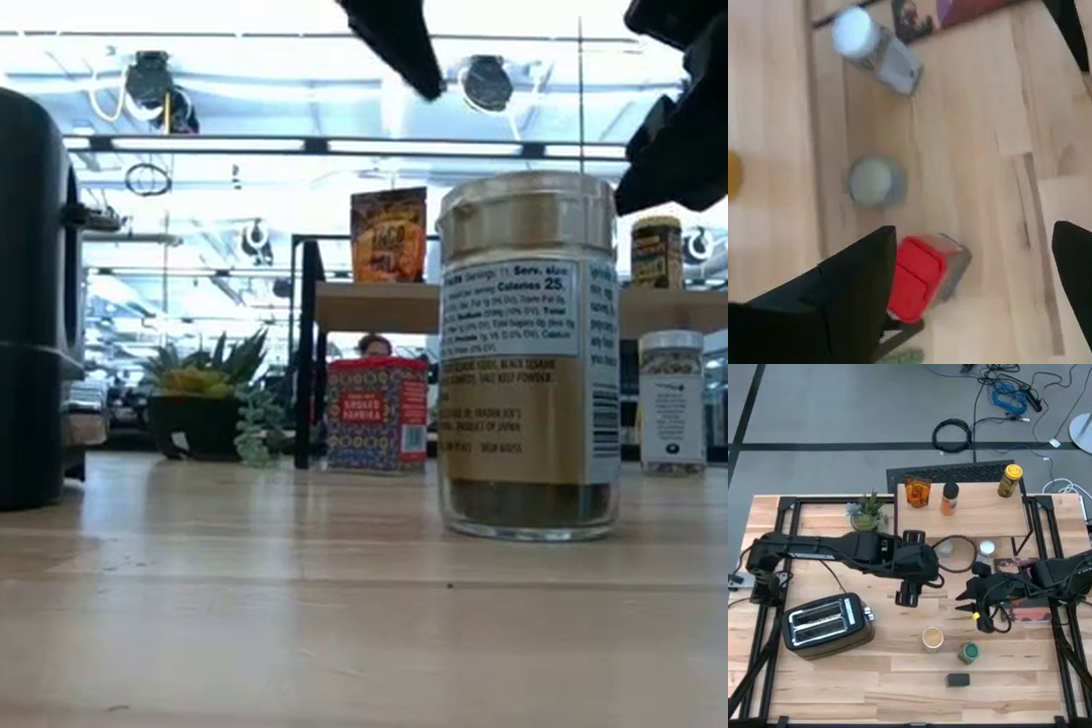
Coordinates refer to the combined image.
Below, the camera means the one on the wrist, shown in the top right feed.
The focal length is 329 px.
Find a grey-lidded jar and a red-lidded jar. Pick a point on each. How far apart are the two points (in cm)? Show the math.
Grey-lidded jar: pixel (874, 181), depth ≈ 35.3 cm
Red-lidded jar: pixel (919, 278), depth ≈ 27.2 cm
Gap in the image plane ≈ 9.9 cm
Depth gap = 35.3 - 27.2 = 8.1 cm
Distance = √(gap in the image plane² + depth gap²) = √(9.9² + 8.1²) = 12.8 cm
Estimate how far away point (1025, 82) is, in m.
0.342
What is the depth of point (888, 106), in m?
0.397
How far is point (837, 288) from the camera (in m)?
0.065
